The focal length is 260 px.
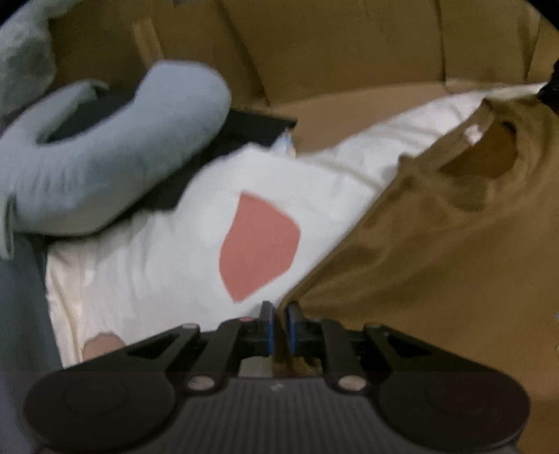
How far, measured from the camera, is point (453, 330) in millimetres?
126

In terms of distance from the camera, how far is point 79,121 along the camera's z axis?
19.5 cm

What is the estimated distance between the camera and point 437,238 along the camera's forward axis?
0.526 ft

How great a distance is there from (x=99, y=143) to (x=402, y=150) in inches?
10.64

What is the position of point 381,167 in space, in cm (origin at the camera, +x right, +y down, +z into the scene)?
(9.5, -6.7, 22.5)

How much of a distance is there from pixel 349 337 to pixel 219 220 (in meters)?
0.13

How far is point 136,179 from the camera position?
17.9cm

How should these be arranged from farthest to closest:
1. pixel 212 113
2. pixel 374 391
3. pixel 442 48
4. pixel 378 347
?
pixel 442 48
pixel 212 113
pixel 378 347
pixel 374 391

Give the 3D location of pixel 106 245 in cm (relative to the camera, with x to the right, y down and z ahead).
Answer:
(-16.5, 0.6, 20.6)

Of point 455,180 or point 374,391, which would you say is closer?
point 374,391

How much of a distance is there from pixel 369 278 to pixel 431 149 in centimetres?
14.6

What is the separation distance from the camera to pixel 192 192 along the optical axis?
19.7cm

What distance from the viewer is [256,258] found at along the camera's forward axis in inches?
6.87

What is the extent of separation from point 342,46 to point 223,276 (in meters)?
0.34

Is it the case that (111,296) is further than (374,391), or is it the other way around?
(111,296)

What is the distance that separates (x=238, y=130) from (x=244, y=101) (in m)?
0.14

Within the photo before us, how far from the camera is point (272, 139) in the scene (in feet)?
0.92

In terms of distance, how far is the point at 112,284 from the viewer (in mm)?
186

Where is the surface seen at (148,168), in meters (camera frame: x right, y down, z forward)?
(-0.104, -0.056, 0.179)

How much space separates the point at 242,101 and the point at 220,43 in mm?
107

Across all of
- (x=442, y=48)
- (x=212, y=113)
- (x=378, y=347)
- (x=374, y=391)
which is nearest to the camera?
(x=374, y=391)

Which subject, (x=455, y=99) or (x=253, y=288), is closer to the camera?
(x=253, y=288)

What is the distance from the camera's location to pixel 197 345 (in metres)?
0.08
